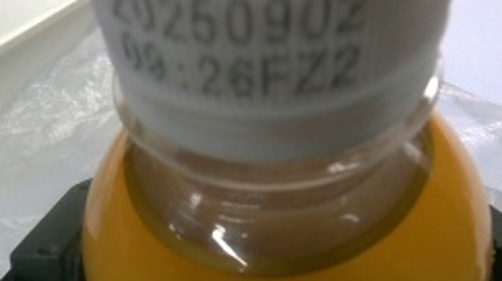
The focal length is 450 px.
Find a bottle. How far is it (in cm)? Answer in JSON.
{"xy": [286, 236], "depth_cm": 6.5}
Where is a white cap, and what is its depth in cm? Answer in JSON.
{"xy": [273, 36], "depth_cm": 4.3}
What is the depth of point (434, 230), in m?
0.070
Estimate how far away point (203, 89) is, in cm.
4.9
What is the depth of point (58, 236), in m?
0.078
